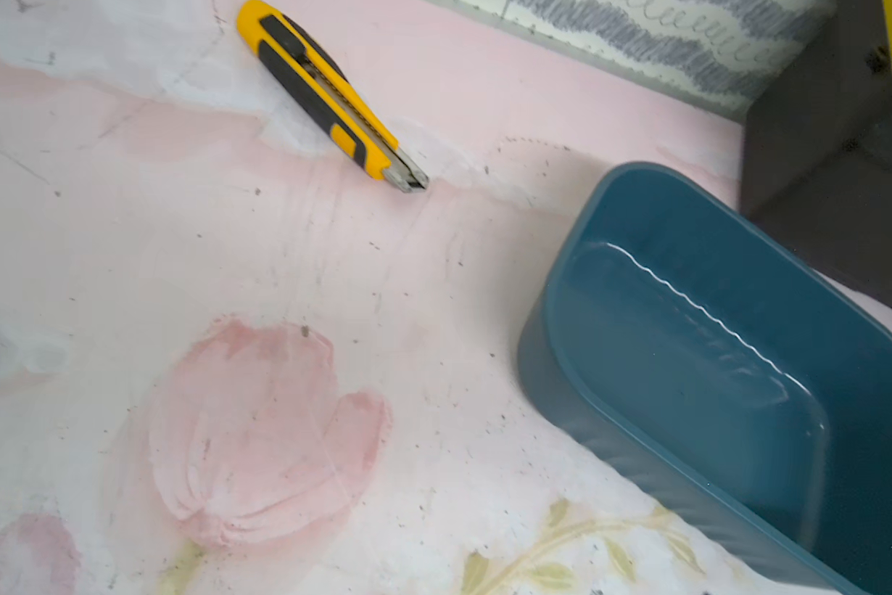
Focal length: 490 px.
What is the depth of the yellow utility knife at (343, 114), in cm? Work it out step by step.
Actual span: about 15.0 cm
Edges: (246, 3), (411, 191)
Span in the image = sqrt((411 - 246)^2 + (191 - 3)^2) = 250 px
Depth = focal length * actual span / span in the image = 490 * 15.0 / 250 = 29.4 cm
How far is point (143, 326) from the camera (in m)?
0.241
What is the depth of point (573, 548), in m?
0.266
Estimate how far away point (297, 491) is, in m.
0.236
